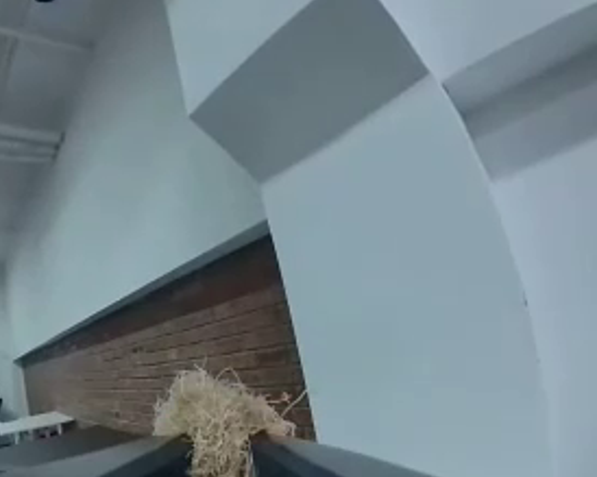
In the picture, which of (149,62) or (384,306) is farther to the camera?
(149,62)

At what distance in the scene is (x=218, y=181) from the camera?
0.87 metres

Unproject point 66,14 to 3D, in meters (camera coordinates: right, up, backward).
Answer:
(-1.267, 1.370, -1.442)

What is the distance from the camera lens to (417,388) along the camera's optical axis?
1.579 feet

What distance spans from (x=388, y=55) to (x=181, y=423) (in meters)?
0.57

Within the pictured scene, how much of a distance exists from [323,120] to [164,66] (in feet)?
2.81

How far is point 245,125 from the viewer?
623mm

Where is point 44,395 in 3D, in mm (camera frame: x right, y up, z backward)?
(-2698, -1700, -2647)

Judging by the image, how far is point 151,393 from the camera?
1.28 m

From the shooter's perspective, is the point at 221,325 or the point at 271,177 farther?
the point at 221,325

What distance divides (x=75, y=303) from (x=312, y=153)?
1677mm

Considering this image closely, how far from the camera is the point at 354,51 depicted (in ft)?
1.65

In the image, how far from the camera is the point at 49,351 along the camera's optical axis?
96.17 inches

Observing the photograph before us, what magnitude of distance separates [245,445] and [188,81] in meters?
0.71

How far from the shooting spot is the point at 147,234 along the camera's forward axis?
1087 mm

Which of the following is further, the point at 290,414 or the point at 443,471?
the point at 290,414

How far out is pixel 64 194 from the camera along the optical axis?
179.3 centimetres

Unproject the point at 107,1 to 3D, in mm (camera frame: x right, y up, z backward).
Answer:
(-1021, 1423, -1502)

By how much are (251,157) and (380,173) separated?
0.867ft

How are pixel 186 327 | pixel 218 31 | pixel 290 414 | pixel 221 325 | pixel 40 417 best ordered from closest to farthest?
pixel 218 31 → pixel 290 414 → pixel 221 325 → pixel 186 327 → pixel 40 417

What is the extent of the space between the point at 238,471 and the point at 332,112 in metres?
0.58

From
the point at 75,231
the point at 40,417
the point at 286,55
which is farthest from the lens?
the point at 40,417

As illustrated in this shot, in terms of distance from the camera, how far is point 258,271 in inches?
37.16
